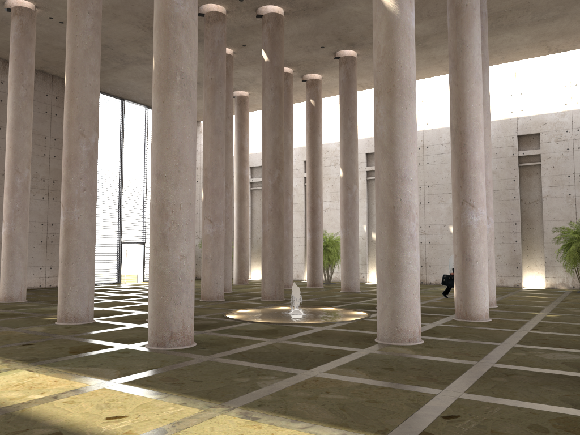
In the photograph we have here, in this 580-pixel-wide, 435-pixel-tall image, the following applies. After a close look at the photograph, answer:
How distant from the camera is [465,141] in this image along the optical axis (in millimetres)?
12334

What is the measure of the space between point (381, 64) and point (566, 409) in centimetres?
655

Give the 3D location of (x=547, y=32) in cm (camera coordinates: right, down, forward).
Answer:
(1039, -745, 2024)

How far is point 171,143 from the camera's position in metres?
8.80

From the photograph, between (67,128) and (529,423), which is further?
(67,128)

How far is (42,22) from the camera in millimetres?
19288

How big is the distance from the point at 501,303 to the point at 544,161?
34.3ft

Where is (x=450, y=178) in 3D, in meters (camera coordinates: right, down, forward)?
(8.33, -2.04, 26.06)

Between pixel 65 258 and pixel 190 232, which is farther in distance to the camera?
pixel 65 258

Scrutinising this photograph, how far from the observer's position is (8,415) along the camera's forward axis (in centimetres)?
503

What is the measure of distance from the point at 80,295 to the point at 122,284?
1583 centimetres

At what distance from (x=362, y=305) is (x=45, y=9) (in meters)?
15.4

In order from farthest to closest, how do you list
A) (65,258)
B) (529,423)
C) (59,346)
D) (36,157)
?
(36,157) > (65,258) > (59,346) > (529,423)

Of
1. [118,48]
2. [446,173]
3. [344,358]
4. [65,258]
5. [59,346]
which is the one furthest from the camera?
[446,173]

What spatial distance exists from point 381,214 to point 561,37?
16.5 m

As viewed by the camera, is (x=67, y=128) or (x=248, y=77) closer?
(x=67, y=128)

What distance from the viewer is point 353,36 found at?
20581 mm

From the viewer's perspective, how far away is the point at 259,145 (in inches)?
1296

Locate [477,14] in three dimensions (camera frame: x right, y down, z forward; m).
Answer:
(4.69, -5.09, 12.60)

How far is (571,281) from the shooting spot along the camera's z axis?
74.9 feet

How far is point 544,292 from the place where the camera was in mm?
20980

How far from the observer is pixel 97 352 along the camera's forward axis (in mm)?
8307

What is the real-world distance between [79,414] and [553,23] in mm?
21166
